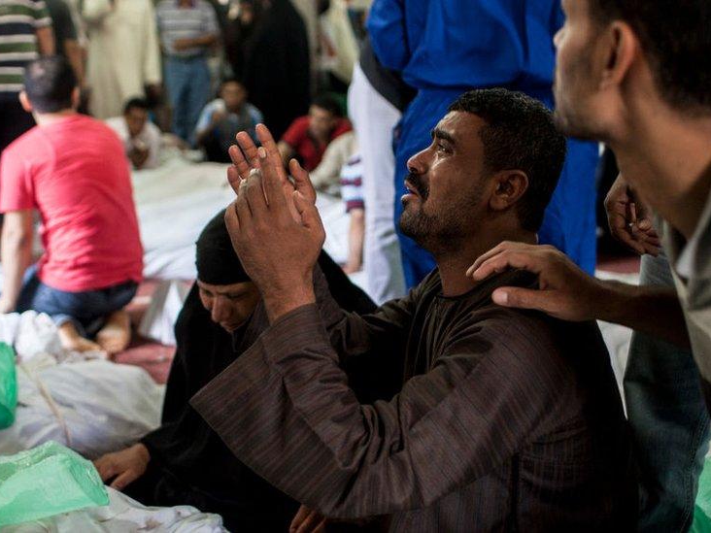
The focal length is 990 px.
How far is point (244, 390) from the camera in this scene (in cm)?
119

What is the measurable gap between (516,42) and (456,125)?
89 centimetres

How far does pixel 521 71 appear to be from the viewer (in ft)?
7.58

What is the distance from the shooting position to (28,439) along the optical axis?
2.33 metres

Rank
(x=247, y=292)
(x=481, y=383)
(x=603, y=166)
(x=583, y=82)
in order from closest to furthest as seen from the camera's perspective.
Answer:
1. (x=583, y=82)
2. (x=481, y=383)
3. (x=247, y=292)
4. (x=603, y=166)

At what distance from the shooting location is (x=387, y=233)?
3.05 metres

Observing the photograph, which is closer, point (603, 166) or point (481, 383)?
point (481, 383)

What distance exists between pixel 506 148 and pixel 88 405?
1456 mm

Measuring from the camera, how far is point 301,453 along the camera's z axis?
1140 millimetres

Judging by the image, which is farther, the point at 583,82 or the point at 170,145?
the point at 170,145

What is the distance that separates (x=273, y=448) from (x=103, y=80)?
650 cm

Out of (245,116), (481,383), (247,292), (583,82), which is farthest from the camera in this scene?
(245,116)

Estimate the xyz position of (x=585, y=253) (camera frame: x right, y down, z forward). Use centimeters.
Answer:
(60, -3, 255)

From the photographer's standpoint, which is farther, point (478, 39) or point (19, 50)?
point (19, 50)

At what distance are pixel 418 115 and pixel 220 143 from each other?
4410 mm

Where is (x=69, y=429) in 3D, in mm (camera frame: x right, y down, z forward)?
(-692, 395, 2417)

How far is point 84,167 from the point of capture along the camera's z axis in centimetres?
345

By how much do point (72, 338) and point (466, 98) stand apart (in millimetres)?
2236

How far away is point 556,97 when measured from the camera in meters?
0.99

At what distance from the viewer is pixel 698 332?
0.98 meters

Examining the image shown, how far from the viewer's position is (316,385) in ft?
3.76

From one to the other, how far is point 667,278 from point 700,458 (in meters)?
0.32

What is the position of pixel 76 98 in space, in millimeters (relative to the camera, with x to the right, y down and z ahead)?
(-995, -599, 3555)
